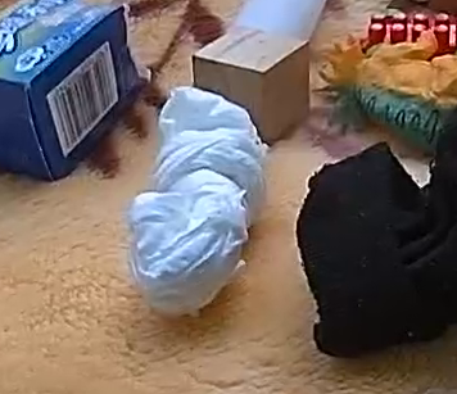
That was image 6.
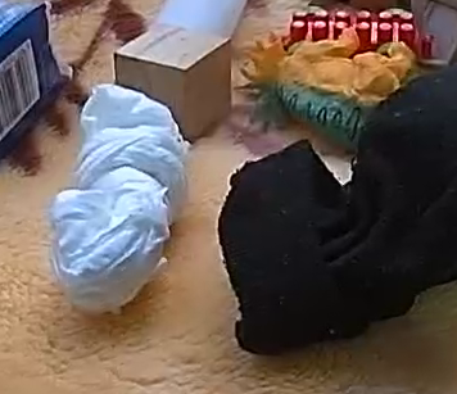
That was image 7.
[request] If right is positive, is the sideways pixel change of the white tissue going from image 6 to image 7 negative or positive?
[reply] Negative.
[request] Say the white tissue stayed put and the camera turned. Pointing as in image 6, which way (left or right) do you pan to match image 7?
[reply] Right.
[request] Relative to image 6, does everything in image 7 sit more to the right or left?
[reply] Left.
